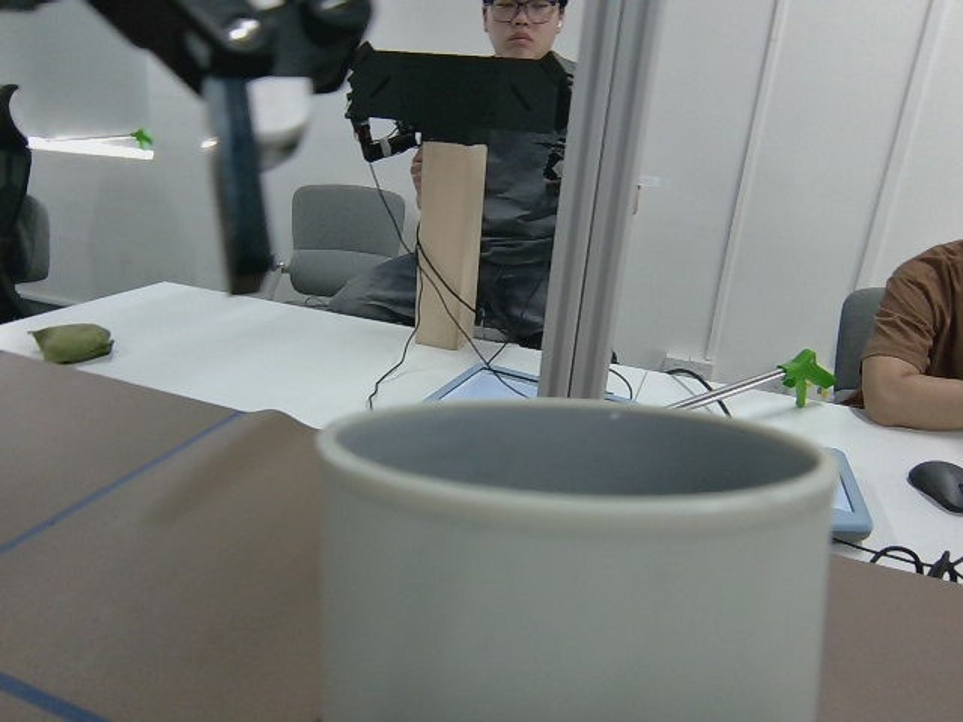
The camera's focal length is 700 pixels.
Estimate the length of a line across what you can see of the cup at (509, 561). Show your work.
Real size ≈ 8.6 cm
Edge pixels: (321, 561), (826, 561)
Size in pixels = 826 − 321 = 505 px
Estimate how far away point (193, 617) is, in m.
0.51
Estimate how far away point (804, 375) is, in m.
1.17
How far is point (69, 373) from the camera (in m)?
0.91
